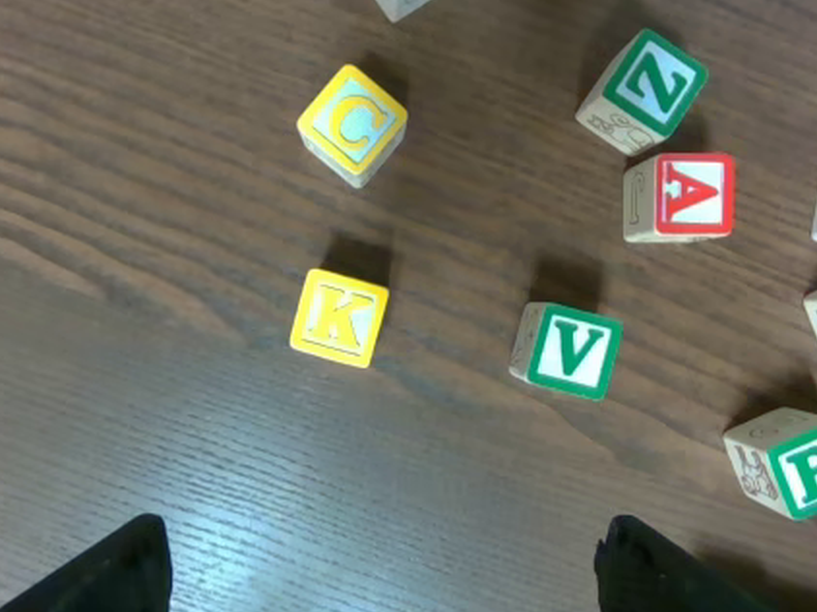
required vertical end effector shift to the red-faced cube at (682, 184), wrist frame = 2 cm up
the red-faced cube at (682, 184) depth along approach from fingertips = 16 cm
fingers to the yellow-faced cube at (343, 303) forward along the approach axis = 14 cm
